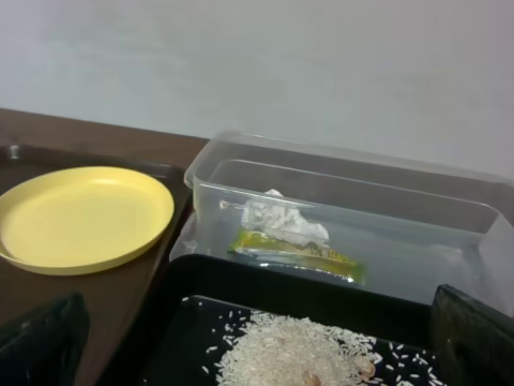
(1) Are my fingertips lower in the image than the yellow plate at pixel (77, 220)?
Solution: yes
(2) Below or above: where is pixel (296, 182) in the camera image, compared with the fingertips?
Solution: above
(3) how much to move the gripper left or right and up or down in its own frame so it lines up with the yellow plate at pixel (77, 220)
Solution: 191 millimeters to the left, then 113 millimeters down
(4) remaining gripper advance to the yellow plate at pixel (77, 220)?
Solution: about 255 millimeters
